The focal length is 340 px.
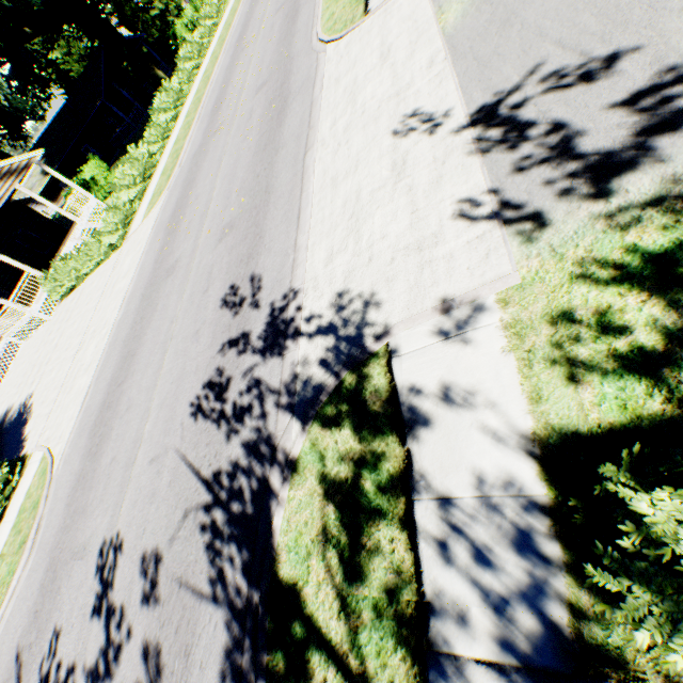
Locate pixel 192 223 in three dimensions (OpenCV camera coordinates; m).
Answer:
(-5.12, -4.06, 11.75)

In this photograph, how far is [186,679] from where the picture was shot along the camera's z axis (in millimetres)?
4336

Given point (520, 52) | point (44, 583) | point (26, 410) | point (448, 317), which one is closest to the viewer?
point (448, 317)

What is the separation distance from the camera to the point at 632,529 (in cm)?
208

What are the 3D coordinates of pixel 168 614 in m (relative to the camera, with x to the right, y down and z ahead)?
(-2.54, 3.99, 5.00)

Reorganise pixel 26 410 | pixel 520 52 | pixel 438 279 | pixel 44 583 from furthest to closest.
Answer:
pixel 26 410 → pixel 44 583 → pixel 520 52 → pixel 438 279

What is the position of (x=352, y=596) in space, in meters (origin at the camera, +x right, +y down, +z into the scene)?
(0.11, 2.55, 3.43)

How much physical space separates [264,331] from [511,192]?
178 inches

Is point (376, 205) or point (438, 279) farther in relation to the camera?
point (376, 205)

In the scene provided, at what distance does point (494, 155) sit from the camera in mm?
4805

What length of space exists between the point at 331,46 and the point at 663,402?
12.8 metres

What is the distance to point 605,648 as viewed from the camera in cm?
230

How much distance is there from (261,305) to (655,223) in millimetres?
5826

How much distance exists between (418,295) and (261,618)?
432 centimetres

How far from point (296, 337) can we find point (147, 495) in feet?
14.2

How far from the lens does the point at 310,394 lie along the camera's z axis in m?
5.04

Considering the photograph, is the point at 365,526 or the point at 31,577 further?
the point at 31,577

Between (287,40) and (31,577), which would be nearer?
(31,577)

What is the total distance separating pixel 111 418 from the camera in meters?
9.09

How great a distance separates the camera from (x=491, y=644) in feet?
8.71

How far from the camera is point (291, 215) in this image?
7645 mm

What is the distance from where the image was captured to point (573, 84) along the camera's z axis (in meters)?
4.48

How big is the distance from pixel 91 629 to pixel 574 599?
762 centimetres
